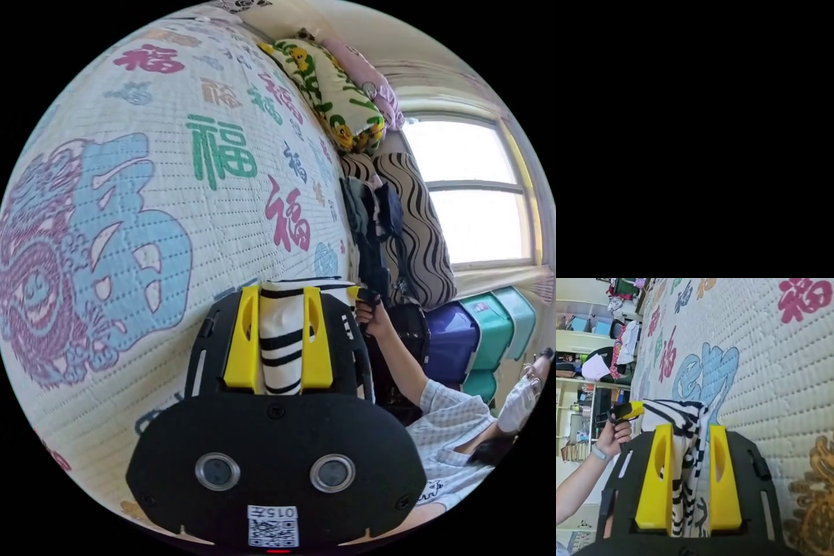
- which is nearer, the bedspread seen at column 817, row 338 or the point at column 641, row 518
- the point at column 641, row 518
- what depth is the point at column 589, row 319 at
Use centimeters.
- 252.0 cm
- Depth reading at the point at column 801, row 492? Use centimeters.
- 8.6 cm
- Which is nearer to the camera, would you say: the point at column 687, row 369 or the point at column 789, row 474?
- the point at column 789, row 474
